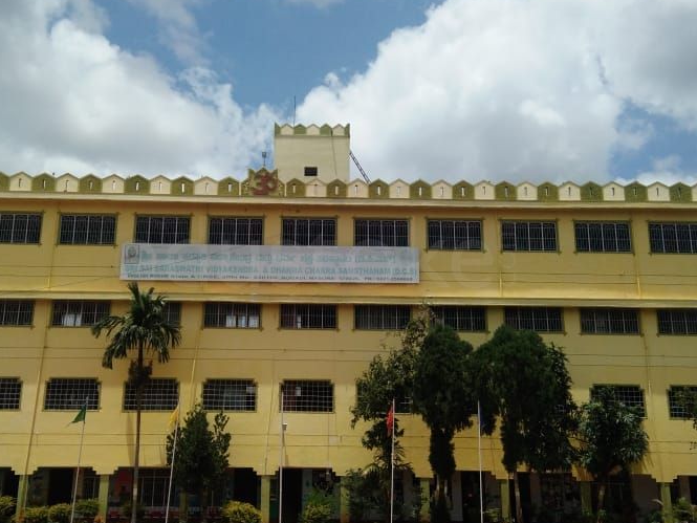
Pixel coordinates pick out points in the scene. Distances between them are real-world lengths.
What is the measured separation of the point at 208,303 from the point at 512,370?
14.3 metres

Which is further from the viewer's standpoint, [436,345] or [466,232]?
[466,232]

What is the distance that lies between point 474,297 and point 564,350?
476cm

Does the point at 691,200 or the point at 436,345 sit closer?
the point at 436,345

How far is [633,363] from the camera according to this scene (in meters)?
37.8

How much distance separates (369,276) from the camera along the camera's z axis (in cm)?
3806

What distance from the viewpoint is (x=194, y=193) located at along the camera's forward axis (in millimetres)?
38887

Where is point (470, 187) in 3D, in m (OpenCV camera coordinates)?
(5.89, -3.61, 39.69)

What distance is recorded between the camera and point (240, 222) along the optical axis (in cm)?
3900

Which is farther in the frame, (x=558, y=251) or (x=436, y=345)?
(x=558, y=251)

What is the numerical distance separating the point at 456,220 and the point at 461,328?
17.3 ft

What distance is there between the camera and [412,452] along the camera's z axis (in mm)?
36385

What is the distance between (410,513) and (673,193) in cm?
1979

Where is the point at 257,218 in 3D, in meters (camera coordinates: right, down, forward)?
(-4.40, -2.07, 39.06)

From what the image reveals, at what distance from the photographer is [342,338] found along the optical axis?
37.5 metres

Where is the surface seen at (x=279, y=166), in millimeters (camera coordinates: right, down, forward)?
(-3857, -5307, 45165)

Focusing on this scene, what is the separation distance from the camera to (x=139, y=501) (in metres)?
36.6

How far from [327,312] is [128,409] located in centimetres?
1004

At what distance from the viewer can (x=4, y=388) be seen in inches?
1433

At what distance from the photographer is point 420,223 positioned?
39.2 meters

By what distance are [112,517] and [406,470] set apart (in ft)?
43.7
